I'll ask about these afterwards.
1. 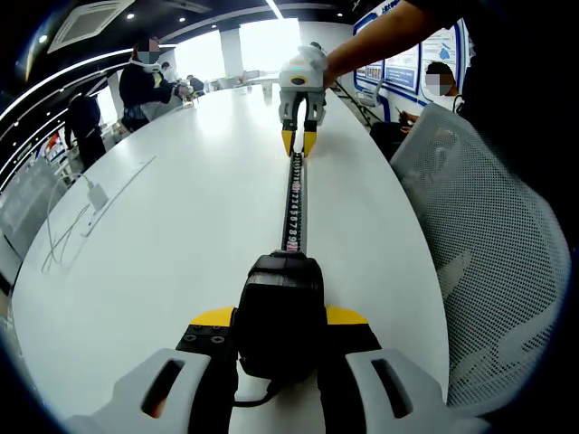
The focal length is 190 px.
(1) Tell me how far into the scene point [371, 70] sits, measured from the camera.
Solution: ~241.4 cm
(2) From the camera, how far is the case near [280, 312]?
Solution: ~8.2 cm
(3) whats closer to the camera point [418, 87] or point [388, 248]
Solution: point [388, 248]
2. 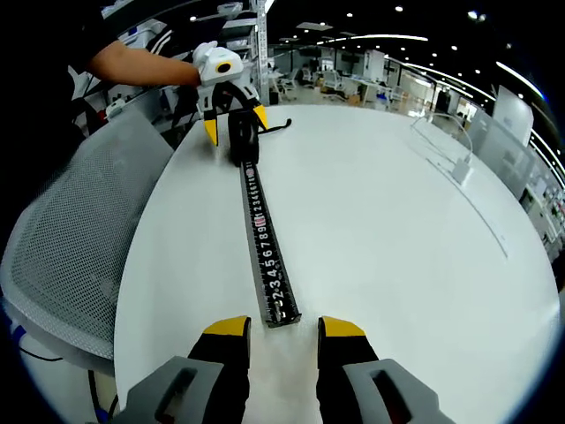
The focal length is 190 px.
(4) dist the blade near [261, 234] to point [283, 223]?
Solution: ~3.6 cm
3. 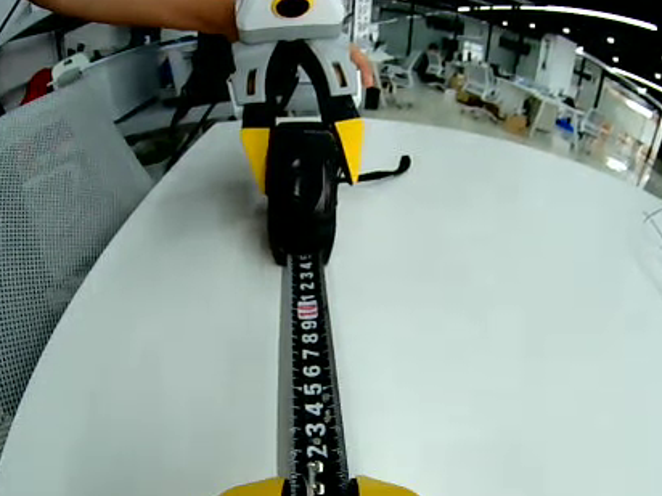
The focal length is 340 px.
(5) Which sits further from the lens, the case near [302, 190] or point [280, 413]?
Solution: the case near [302, 190]
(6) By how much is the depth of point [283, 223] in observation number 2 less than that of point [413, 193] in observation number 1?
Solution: 7.1 cm
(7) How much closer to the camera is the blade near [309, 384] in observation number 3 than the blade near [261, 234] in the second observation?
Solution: 3.5 cm
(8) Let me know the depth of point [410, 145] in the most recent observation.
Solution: ~45.8 cm
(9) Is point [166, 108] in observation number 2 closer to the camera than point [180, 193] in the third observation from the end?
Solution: no
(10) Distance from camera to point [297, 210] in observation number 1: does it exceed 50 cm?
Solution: no
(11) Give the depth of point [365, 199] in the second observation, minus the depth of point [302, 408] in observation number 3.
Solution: 9.7 cm
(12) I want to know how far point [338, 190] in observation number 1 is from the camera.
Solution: ~28.0 cm
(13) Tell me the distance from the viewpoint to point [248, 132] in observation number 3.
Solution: ~23.5 cm
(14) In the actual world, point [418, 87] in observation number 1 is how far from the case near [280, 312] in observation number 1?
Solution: ~269.1 cm
